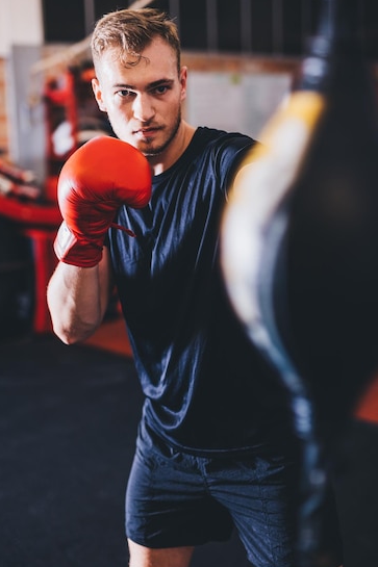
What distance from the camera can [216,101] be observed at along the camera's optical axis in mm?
5699

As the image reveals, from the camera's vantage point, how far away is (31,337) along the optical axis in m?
3.84

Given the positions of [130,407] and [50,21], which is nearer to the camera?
[130,407]

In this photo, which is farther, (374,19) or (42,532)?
(374,19)

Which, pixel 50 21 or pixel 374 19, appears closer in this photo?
pixel 50 21

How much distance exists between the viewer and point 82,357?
11.4 feet

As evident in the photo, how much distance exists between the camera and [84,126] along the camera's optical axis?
12.9 ft

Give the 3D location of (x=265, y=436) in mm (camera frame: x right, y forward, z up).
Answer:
(129, 1050, -260)

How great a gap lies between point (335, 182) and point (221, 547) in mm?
1598

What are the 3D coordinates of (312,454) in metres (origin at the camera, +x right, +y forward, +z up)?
(0.11, 0.56, -0.15)

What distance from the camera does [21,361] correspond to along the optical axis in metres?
3.45

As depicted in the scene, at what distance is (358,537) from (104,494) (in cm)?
83

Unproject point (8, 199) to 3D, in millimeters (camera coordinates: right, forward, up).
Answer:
(-1123, 3792, 526)

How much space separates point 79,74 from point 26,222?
1.00 metres

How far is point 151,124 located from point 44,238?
2.79 m

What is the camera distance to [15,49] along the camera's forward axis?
4434 mm

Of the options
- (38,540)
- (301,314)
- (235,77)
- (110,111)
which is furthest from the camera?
(235,77)

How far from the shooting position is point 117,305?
4.04m

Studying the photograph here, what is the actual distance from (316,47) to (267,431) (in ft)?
2.29

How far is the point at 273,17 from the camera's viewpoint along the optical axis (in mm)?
6004

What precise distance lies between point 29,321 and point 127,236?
9.21ft

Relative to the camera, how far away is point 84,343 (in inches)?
146

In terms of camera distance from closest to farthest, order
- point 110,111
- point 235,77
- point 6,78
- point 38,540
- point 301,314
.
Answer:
point 301,314, point 110,111, point 38,540, point 6,78, point 235,77
